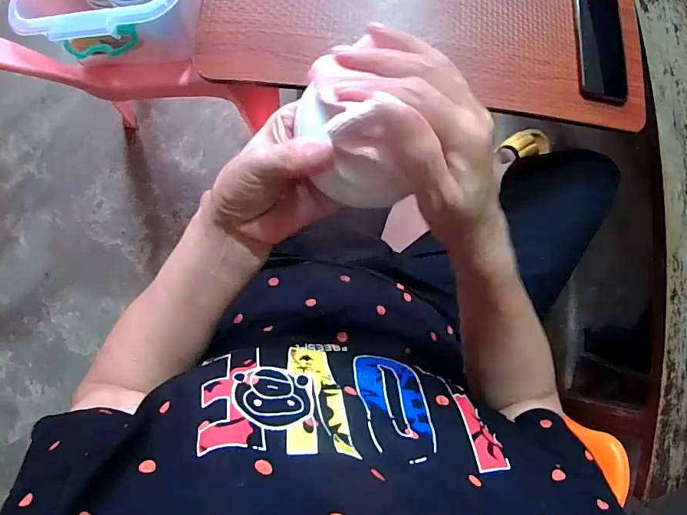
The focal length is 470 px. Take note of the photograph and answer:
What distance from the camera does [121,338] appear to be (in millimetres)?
355

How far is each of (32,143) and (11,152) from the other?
66mm

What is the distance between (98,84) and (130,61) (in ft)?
0.191

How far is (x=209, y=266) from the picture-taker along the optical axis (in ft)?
1.091

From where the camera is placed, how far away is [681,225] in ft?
1.857

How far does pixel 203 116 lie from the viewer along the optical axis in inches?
39.95

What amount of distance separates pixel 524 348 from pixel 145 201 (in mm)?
896

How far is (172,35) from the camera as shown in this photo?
511mm

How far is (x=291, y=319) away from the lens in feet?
1.347

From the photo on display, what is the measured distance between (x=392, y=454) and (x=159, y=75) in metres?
0.566

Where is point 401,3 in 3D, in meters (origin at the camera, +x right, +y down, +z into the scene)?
(0.064, -0.293, 0.487)

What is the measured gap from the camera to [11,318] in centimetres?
95.4

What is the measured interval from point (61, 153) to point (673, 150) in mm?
1254

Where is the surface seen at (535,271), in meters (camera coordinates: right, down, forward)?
(0.231, 0.020, 0.539)

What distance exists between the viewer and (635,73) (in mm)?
518

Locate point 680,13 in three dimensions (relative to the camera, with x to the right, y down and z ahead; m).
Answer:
(0.561, -0.391, 0.558)

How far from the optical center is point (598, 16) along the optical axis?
49.8 cm

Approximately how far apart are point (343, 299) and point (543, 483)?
0.246 m

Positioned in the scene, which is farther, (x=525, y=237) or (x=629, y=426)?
(x=629, y=426)
